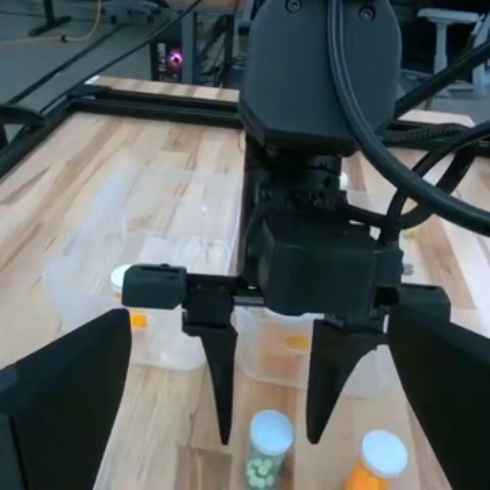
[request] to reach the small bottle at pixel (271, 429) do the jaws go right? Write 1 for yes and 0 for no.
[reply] 1
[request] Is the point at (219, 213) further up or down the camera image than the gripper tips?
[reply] up
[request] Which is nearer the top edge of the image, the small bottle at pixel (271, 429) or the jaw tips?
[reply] the jaw tips
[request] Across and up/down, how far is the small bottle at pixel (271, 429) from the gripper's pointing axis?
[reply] right 2.3 centimetres / down 13.7 centimetres
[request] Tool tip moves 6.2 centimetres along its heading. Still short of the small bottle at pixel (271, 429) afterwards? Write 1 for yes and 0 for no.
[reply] 1
